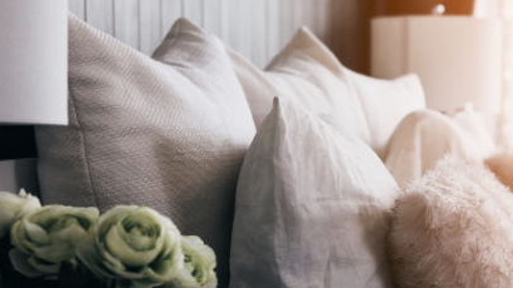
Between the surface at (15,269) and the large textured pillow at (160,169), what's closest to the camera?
surface at (15,269)
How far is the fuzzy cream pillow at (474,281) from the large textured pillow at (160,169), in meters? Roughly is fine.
0.5
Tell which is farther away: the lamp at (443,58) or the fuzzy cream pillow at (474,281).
lamp
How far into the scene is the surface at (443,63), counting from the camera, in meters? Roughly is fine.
3.7
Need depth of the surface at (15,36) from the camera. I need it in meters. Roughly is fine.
1.2
